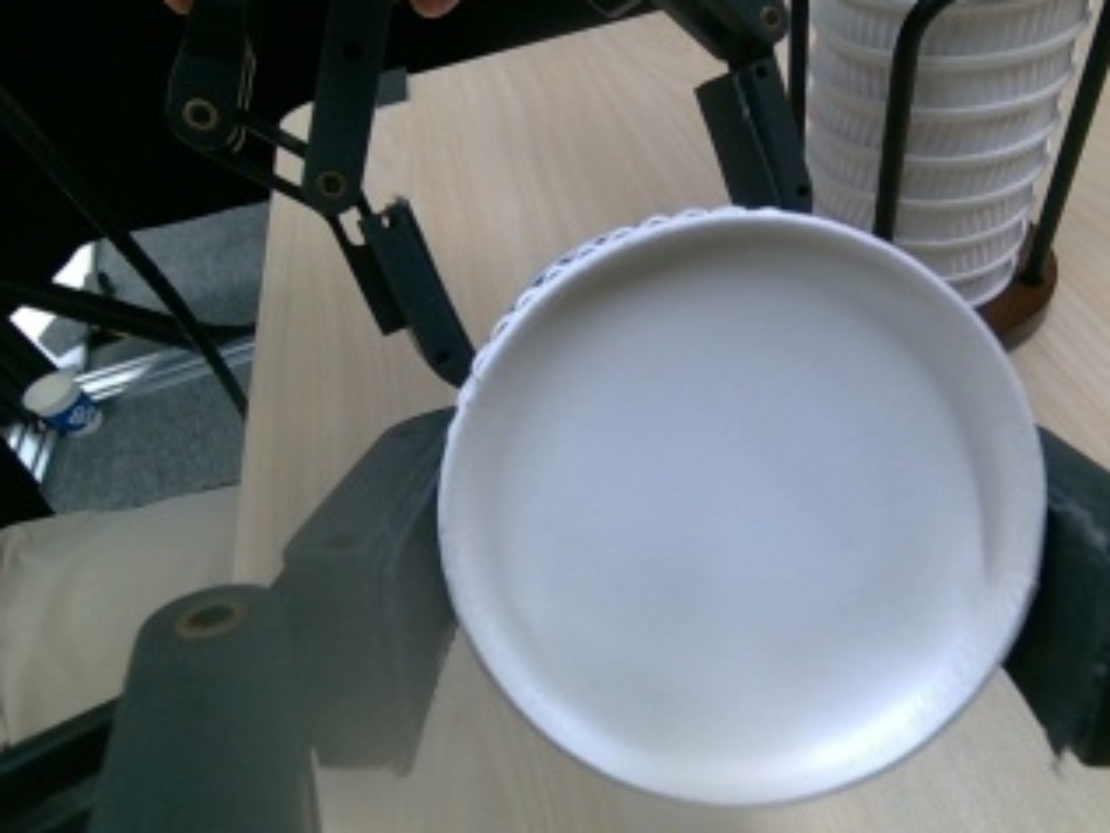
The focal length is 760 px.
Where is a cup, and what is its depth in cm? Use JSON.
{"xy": [57, 400], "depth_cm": 129.5}
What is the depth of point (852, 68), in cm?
22.1
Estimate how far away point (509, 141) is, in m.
0.422
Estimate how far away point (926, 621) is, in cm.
7.8
